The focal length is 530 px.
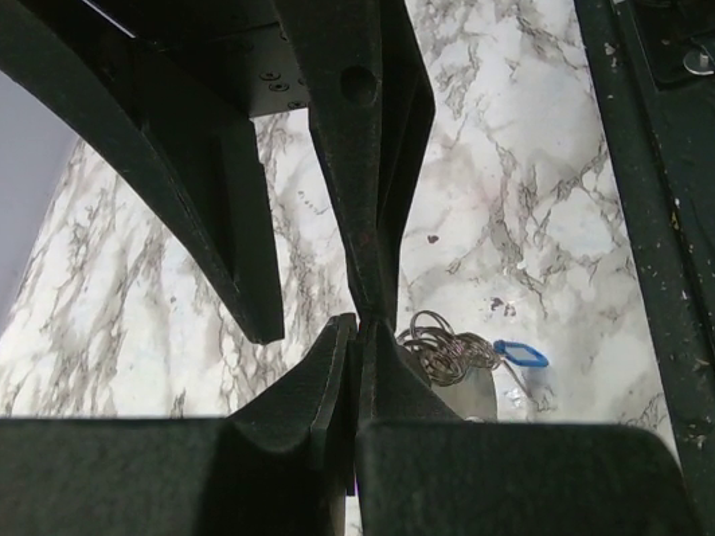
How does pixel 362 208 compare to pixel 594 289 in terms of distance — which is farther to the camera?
pixel 594 289

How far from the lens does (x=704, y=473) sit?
270 millimetres

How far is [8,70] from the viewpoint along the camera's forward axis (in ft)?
0.362

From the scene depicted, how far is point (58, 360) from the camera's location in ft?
1.905

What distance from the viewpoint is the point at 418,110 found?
0.163 meters

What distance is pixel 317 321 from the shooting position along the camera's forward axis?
435 mm

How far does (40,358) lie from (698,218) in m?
0.645

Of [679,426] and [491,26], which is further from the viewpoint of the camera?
[491,26]

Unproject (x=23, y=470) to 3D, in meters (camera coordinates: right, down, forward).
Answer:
(-0.021, 0.013, 0.034)

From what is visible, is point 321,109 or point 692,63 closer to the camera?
point 321,109

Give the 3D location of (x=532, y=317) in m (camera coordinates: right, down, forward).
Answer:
(0.118, 0.033, 0.350)

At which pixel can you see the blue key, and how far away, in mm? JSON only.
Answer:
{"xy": [523, 353], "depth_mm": 332}

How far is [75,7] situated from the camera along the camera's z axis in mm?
109

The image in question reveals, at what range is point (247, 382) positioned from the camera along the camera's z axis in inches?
17.37

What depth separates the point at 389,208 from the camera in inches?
6.44

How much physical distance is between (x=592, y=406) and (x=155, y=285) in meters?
0.434

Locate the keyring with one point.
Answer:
[440, 343]

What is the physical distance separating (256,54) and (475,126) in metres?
0.335

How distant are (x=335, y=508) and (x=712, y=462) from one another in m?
0.273
